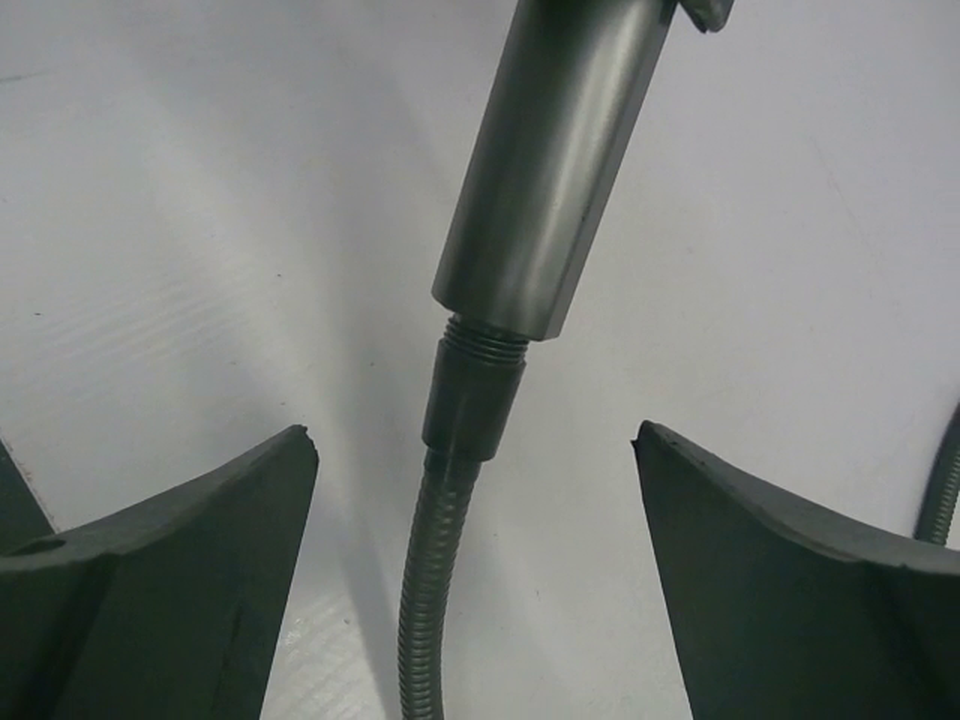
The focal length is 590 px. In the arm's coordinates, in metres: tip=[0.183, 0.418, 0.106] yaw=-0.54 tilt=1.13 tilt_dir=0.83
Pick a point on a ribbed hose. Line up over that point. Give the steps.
Ribbed hose: at (444, 491)
Where the gripper would land: (476, 436)
Offset right in the image: about -0.007 m
Offset up in the image: about -0.014 m
Image right, in the arm's axes = (cos(yaw), sin(yaw)) = (cos(-0.54), sin(-0.54)) = (0.858, -0.514)
Image up, in the arm's axes = (-sin(yaw), cos(yaw)) = (0.514, 0.858)
Move = offset right * image right + offset up * image up = -0.007 * (0.858, -0.514) + (-0.014) * (0.514, 0.858) = (-0.013, -0.008) m
Goal = tip + move = (0.183, 0.418) + (-0.013, -0.008) = (0.170, 0.410) m
Distance to move = sqrt((-0.013)^2 + (-0.008)^2) = 0.015 m
Lined up to begin with (within 0.02 m)? 0.015 < 0.02, so yes
